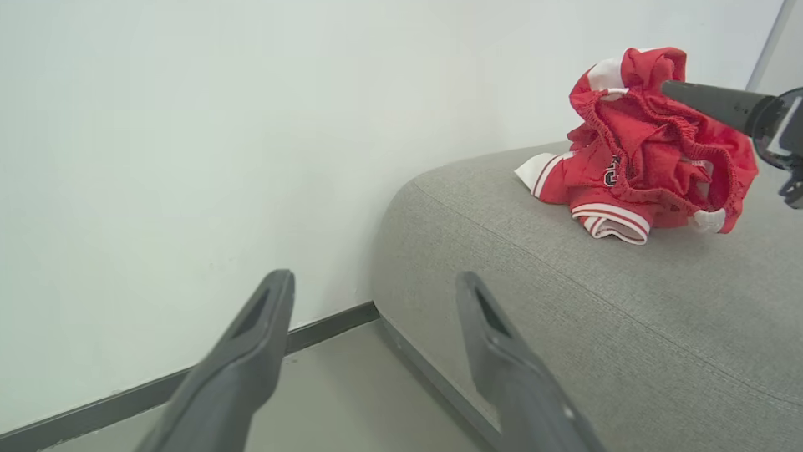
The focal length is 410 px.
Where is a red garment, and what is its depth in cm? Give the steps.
Pixel: (657, 165)
Edge pixels: (570, 97), (741, 213)
Apparent size = sqrt((741 - 570)^2 + (213 - 97)^2) = 207 px
Actual size ≈ 20.7 cm
Depth = focal length * actual size / apparent size = 410 * 20.7 / 207 = 41.0 cm
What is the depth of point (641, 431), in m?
0.357
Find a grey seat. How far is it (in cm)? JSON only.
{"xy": [701, 332], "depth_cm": 34.3}
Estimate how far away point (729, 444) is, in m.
0.312
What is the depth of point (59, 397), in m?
0.532
